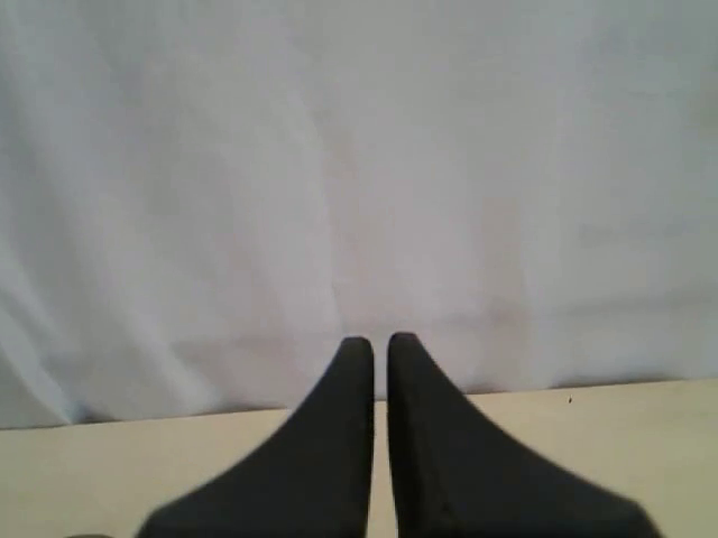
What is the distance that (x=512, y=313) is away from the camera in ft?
2.107

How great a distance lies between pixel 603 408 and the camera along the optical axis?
633mm

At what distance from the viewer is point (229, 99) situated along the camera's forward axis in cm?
55.0

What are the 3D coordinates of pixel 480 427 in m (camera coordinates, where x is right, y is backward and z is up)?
(0.017, -0.077, -0.025)

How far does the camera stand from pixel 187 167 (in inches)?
23.17

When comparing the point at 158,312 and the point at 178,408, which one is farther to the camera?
the point at 178,408

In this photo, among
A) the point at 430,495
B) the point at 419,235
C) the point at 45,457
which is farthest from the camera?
the point at 45,457

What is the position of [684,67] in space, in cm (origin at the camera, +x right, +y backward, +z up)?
(29.5, -50.4, 16.2)

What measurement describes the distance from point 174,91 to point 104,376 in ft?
1.340

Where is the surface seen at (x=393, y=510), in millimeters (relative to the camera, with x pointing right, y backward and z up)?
(35, -561, -265)

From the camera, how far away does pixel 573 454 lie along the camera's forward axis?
0.583 m

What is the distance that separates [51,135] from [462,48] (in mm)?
430

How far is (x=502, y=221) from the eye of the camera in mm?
587

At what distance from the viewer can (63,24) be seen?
53.4cm

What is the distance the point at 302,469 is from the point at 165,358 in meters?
0.706

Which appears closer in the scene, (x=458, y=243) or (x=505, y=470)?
(x=505, y=470)

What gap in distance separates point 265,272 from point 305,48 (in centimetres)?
25.5

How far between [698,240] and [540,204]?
0.556 ft

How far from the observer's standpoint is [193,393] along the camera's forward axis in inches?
29.31

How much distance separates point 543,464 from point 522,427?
610mm

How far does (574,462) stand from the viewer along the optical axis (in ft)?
1.883

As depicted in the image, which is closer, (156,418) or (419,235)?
(419,235)

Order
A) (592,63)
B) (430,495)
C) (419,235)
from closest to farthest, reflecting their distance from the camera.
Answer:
(430,495) < (592,63) < (419,235)
